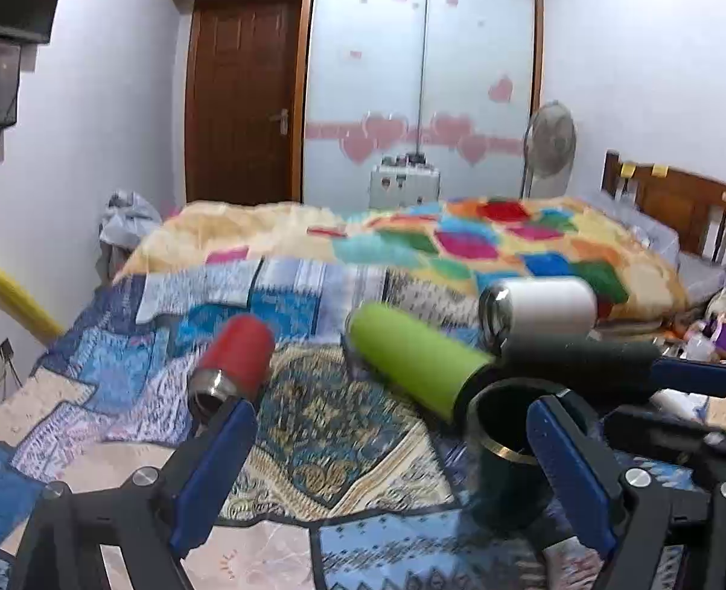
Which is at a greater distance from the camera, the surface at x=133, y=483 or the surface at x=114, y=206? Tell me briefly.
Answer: The surface at x=114, y=206 sits farther back.
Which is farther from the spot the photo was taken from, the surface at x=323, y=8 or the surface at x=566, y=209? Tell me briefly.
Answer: Farther: the surface at x=323, y=8
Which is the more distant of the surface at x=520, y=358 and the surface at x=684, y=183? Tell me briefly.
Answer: The surface at x=684, y=183, I'd say.
